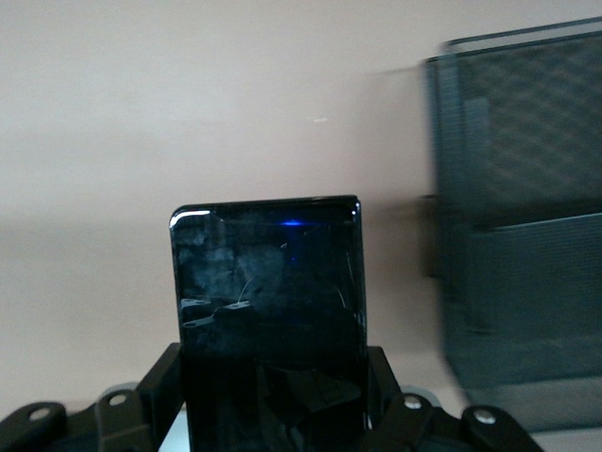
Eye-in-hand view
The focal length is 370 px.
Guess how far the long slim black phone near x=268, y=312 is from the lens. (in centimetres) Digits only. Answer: 14.7
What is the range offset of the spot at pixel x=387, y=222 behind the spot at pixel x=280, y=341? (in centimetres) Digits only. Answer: 24.6
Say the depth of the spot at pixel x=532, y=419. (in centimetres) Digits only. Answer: 31.0
